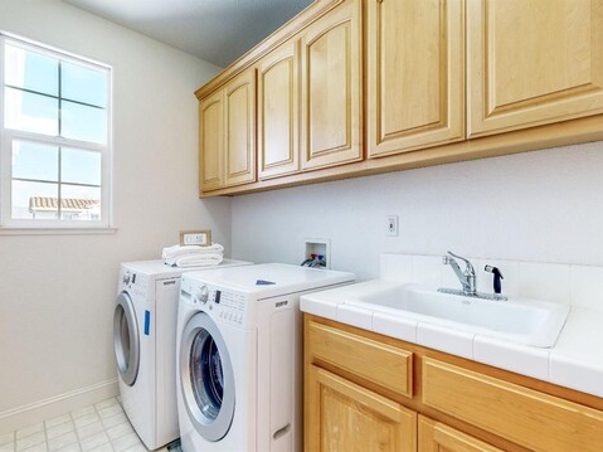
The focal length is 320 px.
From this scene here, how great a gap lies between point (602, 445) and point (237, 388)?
1.06 metres

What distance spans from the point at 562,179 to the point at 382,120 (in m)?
0.71

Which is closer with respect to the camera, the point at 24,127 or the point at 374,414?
the point at 374,414

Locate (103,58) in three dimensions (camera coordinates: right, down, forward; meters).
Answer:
(-1.35, -1.14, 2.19)

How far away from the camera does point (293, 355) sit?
52.9 inches

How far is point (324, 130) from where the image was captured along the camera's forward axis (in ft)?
5.15

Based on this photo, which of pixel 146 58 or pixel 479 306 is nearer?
pixel 479 306

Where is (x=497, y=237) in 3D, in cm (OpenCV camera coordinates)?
(83, 5, 134)

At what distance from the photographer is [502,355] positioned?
0.76m

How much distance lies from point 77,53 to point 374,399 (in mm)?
2614

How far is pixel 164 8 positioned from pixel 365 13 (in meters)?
1.39

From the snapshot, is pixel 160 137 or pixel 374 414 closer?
pixel 374 414

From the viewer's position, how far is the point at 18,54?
1.95m

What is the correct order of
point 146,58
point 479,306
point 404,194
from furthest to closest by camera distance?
point 146,58 > point 404,194 > point 479,306

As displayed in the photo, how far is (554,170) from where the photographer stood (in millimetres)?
1187

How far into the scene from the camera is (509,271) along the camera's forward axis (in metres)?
1.29

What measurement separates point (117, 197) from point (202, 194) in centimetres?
61

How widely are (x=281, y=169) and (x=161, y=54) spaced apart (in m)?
1.50

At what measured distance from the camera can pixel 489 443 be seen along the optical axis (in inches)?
31.3

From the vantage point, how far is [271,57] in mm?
1866

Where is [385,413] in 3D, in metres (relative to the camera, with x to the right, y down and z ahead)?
(0.27, 0.59, 1.01)

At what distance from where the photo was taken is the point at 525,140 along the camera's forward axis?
3.28 ft

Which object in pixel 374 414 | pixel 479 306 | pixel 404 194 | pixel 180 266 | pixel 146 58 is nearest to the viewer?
pixel 374 414
